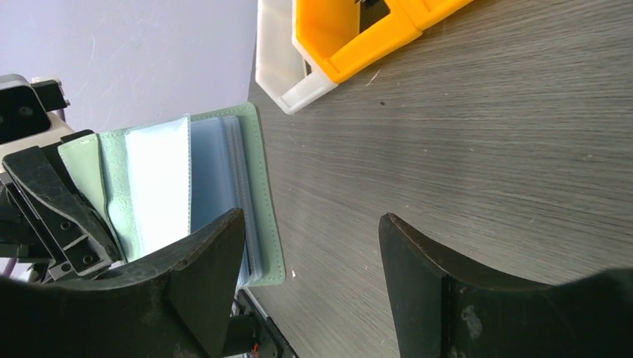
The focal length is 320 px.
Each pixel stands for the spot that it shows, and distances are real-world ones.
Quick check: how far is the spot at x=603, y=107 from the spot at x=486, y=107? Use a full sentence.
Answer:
The straight-line distance between the spot at x=603, y=107 and the spot at x=486, y=107 is 70 millimeters.
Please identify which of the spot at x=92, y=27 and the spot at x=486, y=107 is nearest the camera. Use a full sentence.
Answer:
Between the spot at x=92, y=27 and the spot at x=486, y=107, the one closer to the camera is the spot at x=486, y=107.
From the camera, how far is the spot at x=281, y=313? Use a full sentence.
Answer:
The photo places the spot at x=281, y=313 at a depth of 499 millimeters.
